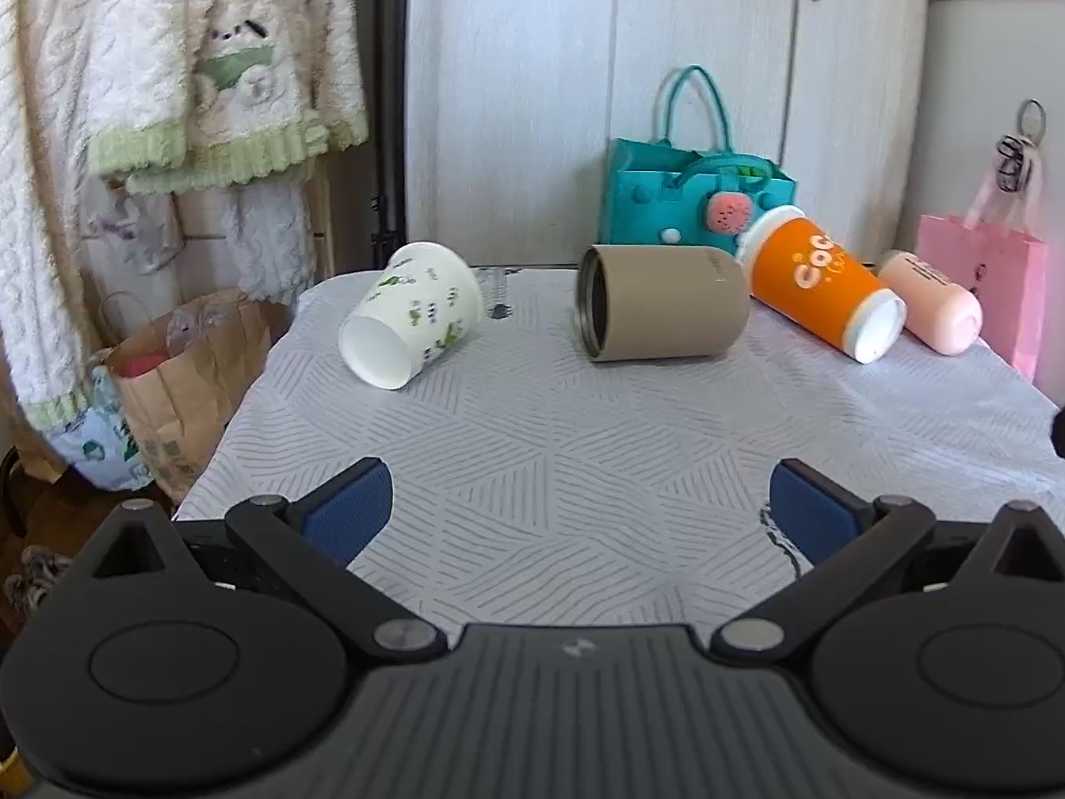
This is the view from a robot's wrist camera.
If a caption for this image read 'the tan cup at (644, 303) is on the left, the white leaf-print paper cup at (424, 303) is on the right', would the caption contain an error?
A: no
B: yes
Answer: B: yes
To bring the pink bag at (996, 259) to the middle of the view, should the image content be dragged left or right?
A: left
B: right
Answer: A: left
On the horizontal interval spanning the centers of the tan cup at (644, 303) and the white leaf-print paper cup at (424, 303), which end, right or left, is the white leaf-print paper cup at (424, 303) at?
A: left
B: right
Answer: A: left
